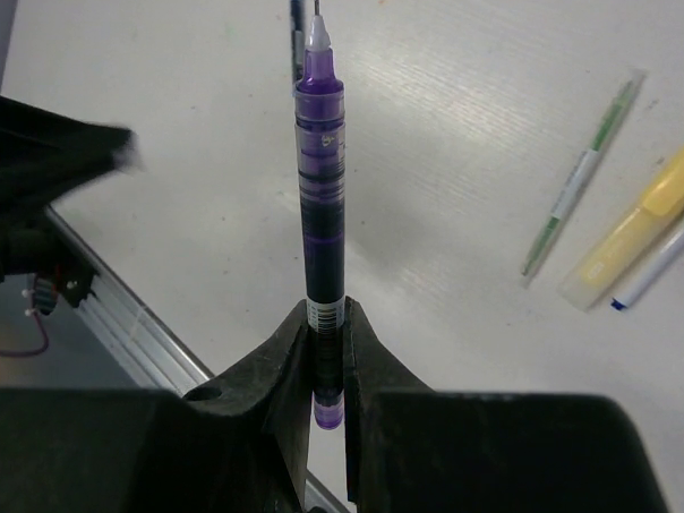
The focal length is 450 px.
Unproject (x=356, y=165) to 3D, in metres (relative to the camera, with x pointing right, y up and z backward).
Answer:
(0.012, 0.077, -0.380)

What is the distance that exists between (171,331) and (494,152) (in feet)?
1.320

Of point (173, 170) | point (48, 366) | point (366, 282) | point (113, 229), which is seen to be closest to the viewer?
point (366, 282)

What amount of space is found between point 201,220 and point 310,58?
429mm

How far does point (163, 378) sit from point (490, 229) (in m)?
0.413

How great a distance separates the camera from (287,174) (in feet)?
1.375

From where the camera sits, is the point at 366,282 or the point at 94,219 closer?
the point at 366,282

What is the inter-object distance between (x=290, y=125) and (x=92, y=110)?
32.9 cm

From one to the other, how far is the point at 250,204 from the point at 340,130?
37.0 cm

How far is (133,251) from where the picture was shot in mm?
548

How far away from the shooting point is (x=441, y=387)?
35.3 centimetres

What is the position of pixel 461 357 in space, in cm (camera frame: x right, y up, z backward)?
(9.2, -7.8, -34.3)

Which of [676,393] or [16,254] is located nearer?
[676,393]

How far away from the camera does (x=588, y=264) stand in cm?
28.6

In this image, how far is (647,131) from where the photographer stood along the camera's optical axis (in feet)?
0.896

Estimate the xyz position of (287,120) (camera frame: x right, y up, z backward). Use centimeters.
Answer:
(-5.1, 12.7, -41.5)

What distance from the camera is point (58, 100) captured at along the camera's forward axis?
0.618 metres

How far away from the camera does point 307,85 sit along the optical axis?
0.267 feet

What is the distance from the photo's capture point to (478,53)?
1.059 feet

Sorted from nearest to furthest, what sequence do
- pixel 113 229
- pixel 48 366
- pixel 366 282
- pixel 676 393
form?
pixel 676 393
pixel 366 282
pixel 113 229
pixel 48 366

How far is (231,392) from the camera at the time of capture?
0.253 feet

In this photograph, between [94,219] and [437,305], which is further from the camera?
[94,219]

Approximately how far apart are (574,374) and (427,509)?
319 mm
